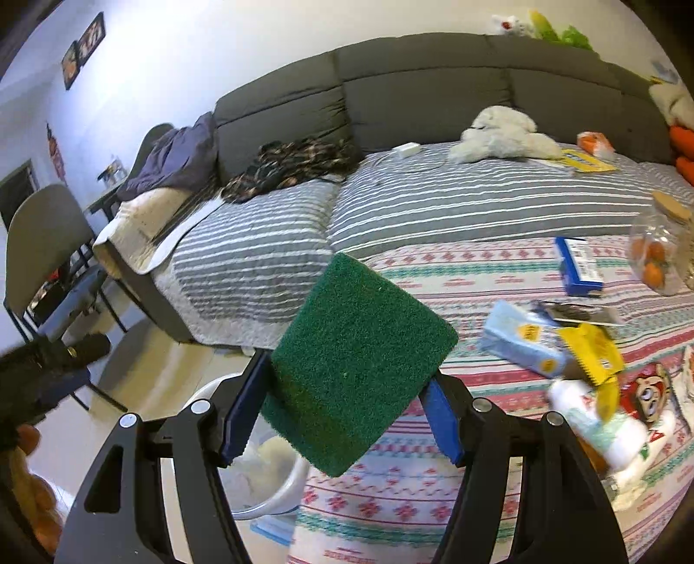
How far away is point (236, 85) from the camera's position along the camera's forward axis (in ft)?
2.896

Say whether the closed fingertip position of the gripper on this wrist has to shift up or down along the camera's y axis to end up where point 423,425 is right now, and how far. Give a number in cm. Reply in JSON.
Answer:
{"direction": "down", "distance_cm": 8.4}

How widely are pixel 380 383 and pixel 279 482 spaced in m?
0.221

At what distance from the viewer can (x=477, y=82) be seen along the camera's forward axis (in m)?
0.584

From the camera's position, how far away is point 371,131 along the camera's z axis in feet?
2.459

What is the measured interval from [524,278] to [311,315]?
306 millimetres

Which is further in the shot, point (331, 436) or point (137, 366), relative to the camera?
point (137, 366)

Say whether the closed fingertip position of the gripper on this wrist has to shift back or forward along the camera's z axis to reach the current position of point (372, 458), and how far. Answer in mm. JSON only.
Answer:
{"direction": "forward", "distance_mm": 62}

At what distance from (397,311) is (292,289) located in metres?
0.426

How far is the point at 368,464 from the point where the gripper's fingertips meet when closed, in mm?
129

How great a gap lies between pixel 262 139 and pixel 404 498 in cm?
100.5

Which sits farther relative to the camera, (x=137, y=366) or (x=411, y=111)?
(x=137, y=366)

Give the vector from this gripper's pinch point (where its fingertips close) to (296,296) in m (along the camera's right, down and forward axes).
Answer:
(-0.089, -0.017, 0.390)

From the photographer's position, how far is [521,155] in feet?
1.433

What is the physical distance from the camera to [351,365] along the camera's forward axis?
10.2 centimetres

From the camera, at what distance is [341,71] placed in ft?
2.329

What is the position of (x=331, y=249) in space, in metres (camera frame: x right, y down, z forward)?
(-0.016, -0.064, 0.450)

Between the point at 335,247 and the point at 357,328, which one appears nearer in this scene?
the point at 357,328

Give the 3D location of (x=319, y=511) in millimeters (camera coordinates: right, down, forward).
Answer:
(-18, 187, 164)

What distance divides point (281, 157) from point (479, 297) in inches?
26.27

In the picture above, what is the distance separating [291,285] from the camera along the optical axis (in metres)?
0.504

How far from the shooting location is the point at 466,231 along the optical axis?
1.219ft

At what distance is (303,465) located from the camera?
0.211 m

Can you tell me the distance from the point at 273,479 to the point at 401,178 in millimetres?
545

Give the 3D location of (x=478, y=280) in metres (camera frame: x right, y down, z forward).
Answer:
(0.175, -0.009, 0.310)

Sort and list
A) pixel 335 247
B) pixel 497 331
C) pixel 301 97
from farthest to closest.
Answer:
pixel 301 97
pixel 335 247
pixel 497 331

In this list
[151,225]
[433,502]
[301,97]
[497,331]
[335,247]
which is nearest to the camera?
[433,502]
